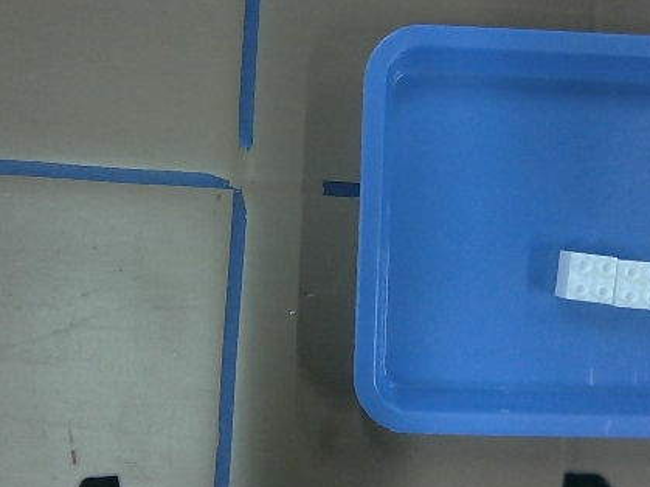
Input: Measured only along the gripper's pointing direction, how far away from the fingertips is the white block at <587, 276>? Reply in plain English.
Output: The fingertips would draw even with the white block at <587, 276> after a forward move of 330 mm.
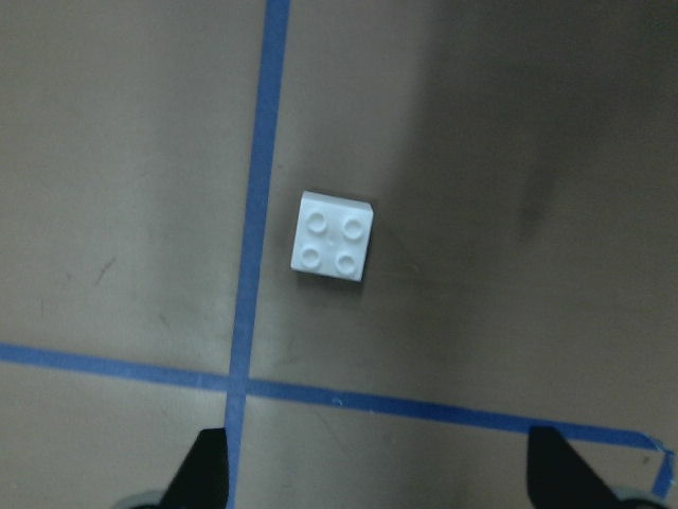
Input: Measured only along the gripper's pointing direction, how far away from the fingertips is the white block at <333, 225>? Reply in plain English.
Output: The fingertips would draw even with the white block at <333, 225> after a forward move of 58 mm.
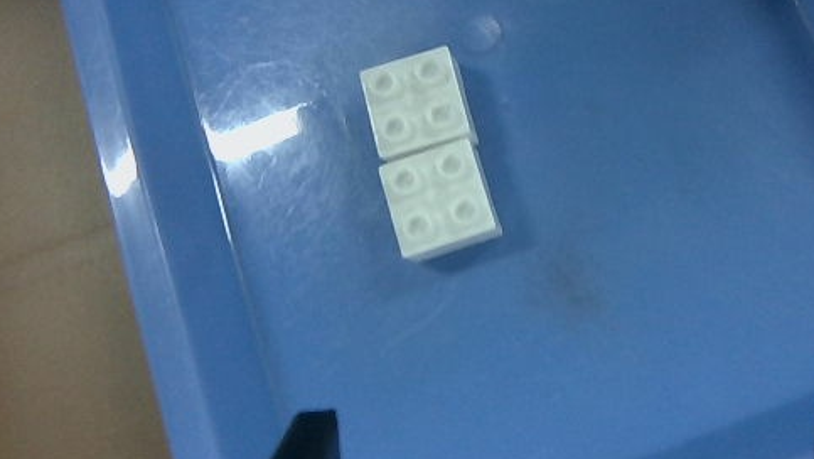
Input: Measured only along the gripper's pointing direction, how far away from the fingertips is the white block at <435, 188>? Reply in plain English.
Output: The fingertips would draw even with the white block at <435, 188> after a forward move of 101 mm.
